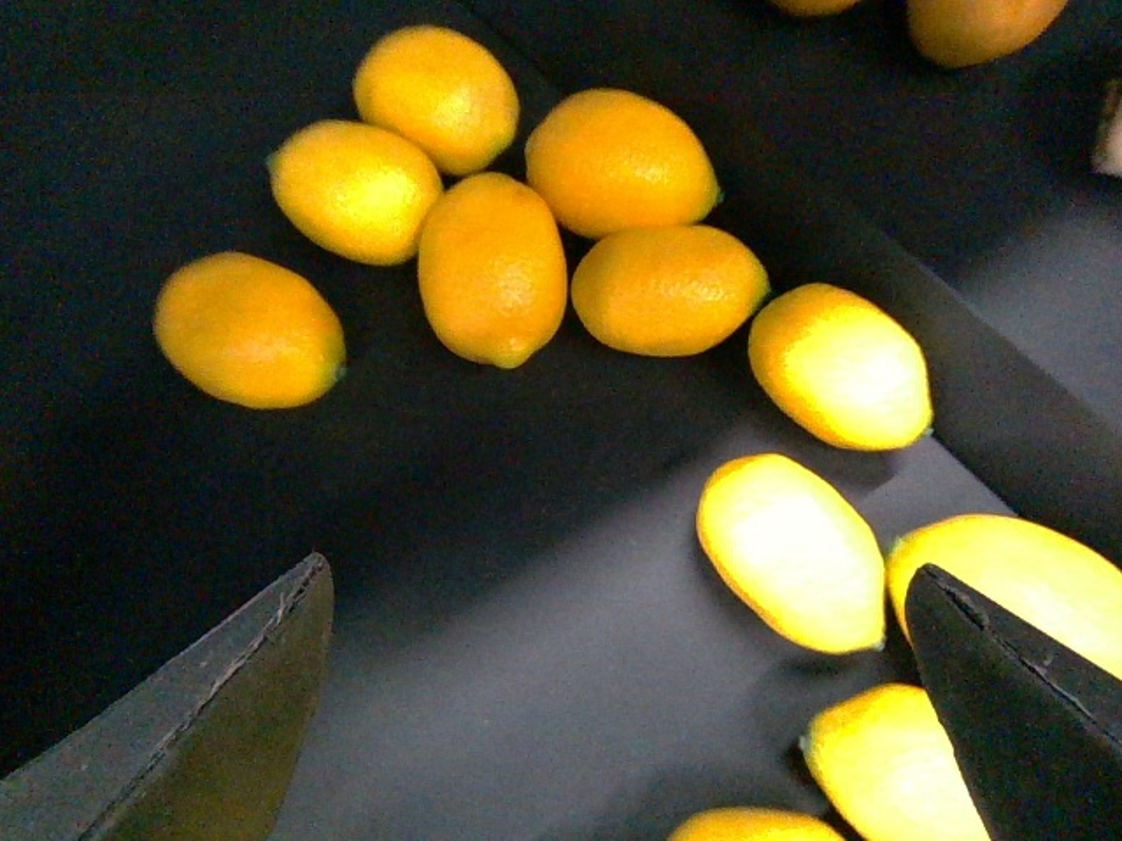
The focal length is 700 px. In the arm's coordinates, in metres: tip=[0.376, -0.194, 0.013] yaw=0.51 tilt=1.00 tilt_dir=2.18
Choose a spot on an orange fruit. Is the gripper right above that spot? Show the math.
Orange fruit: pixel (242, 325)
Spot straight below the gripper: (649, 708)
Gap right in the image ~ -0.161 m
Gap up in the image ~ 0.144 m
Image right, in the arm's axes = (cos(yaw), sin(yaw)) = (cos(0.51), sin(0.51)) = (0.873, 0.488)
Image up, in the arm's axes = (-sin(yaw), cos(yaw)) = (-0.488, 0.873)
Move = gap right * image right + gap up * image up = -0.161 * (0.873, 0.488) + 0.144 * (-0.488, 0.873) = (-0.211, 0.047) m
New position = tip + move = (0.376, -0.194) + (-0.211, 0.047) = (0.165, -0.147) m
Length of the move = sqrt((-0.211)**2 + 0.047**2) = 0.216 m
Lined up (within 0.02 m)? 0.216 >= 0.02, so no
